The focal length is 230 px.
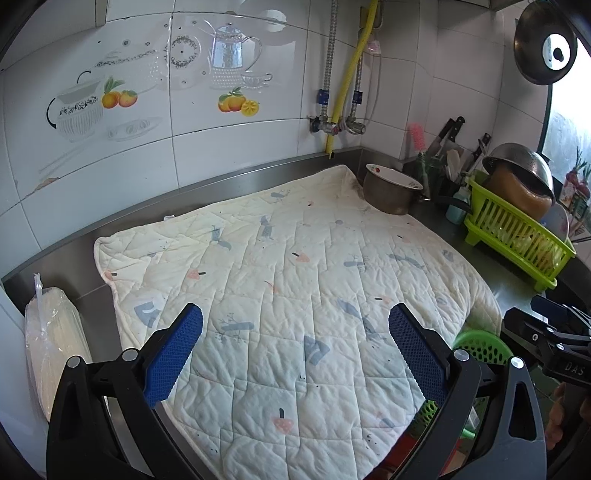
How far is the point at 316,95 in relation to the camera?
534 millimetres

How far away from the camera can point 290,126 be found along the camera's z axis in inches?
21.19

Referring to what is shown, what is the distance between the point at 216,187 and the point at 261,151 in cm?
14.7

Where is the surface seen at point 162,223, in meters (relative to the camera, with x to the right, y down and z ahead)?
(-0.247, -0.031, 0.381)

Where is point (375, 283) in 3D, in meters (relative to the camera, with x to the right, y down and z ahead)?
(0.148, 0.080, 0.410)

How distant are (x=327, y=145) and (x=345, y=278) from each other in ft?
1.430

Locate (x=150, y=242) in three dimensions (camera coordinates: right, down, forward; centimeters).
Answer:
(-26.8, 0.4, 37.0)

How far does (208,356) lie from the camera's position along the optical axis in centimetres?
27.1

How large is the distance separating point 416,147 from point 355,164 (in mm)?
230

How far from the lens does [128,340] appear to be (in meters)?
0.254

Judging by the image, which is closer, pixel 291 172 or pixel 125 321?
pixel 125 321

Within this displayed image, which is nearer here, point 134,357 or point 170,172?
point 134,357

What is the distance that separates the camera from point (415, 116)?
2.134 ft

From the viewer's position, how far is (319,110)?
0.568 metres

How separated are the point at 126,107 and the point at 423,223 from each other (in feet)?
2.525

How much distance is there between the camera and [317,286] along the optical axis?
1.302 ft

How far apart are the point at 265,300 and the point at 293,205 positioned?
31.2 cm

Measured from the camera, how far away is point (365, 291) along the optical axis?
0.393m

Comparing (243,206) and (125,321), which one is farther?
(243,206)

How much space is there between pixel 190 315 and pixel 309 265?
34.5 centimetres

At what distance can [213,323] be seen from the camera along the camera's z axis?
0.317m

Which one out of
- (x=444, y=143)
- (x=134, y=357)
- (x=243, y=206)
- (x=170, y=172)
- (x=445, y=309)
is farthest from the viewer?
(x=444, y=143)

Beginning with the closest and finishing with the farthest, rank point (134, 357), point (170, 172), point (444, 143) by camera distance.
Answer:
point (134, 357), point (170, 172), point (444, 143)
